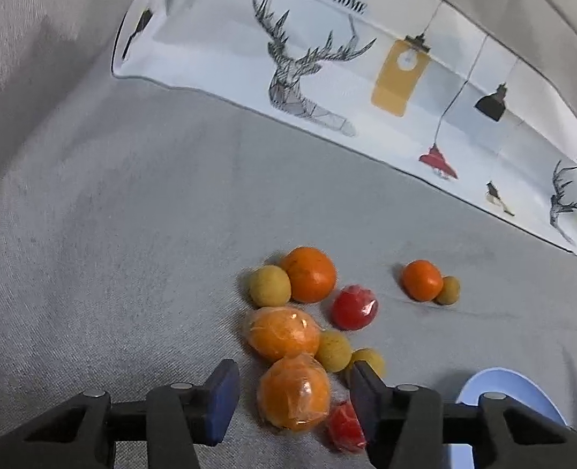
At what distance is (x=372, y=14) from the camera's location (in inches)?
19.23

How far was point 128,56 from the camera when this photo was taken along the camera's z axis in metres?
0.380

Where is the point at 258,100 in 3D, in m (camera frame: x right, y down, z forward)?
(-0.035, -0.158, 0.450)

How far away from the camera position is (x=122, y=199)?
0.256 meters

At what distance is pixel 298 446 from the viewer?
0.641ft

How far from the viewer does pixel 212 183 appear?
313 millimetres

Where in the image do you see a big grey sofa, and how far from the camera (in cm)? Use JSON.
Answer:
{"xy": [95, 215], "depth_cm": 23.7}

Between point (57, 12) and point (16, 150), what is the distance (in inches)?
3.60

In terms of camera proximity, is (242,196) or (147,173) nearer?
(147,173)

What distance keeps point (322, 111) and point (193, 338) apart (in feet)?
1.240

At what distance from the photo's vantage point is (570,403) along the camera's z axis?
1.123ft

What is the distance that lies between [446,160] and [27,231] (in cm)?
57.2

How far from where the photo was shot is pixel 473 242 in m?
0.470

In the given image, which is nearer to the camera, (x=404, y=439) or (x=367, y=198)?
(x=404, y=439)

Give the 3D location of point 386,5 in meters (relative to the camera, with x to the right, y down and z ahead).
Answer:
(0.132, -0.324, 0.481)

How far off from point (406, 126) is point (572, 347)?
0.404 metres

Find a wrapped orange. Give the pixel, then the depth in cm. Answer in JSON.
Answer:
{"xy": [294, 393], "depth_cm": 18.4}

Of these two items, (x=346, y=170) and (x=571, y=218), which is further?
(x=571, y=218)

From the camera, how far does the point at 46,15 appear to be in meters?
0.143
